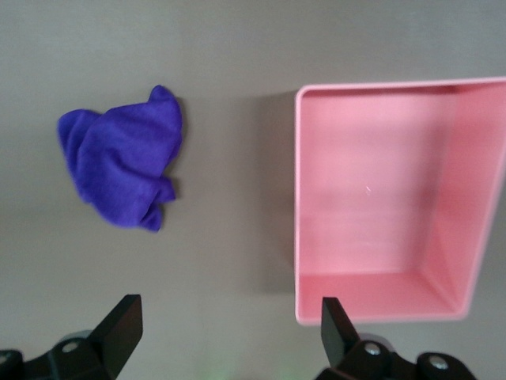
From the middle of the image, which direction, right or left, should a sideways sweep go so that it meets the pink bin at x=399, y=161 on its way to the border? Right.
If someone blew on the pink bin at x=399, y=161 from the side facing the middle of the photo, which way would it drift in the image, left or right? Right.
